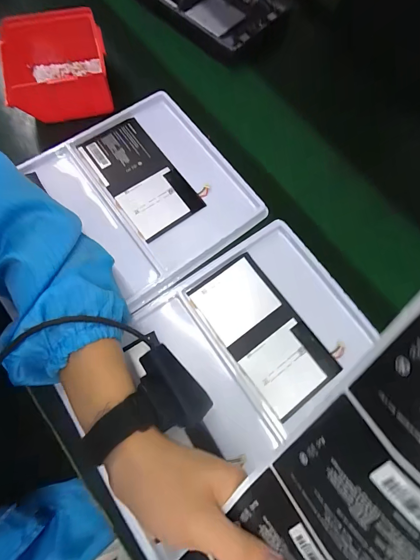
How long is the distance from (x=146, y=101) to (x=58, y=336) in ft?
1.150

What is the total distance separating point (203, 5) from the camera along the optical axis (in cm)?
48.4

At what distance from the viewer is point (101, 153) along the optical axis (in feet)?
1.293

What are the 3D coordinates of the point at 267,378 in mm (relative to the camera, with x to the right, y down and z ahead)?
(63, 108, 324)

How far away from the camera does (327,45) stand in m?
0.507

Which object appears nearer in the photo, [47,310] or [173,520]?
[173,520]

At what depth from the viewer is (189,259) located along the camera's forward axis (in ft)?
1.171

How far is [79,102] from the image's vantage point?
0.385 meters

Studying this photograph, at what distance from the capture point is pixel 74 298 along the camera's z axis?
0.240 meters

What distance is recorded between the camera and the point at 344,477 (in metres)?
0.142

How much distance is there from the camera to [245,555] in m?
0.180

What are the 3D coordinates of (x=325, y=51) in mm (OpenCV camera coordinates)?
(207, -411, 511)

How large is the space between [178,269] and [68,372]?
16.2 centimetres

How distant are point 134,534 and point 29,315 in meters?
0.229

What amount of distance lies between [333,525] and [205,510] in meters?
0.079

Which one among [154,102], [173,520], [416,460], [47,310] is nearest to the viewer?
[416,460]

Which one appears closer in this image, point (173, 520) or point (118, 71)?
point (173, 520)

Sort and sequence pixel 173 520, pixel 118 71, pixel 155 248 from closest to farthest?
1. pixel 173 520
2. pixel 155 248
3. pixel 118 71

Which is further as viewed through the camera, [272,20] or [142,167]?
[272,20]

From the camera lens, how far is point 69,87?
0.360 meters

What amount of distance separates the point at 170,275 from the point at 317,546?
0.262 meters

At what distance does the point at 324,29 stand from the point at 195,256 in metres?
0.473

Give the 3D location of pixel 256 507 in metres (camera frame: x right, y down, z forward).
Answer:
(0.030, 0.148, 0.194)
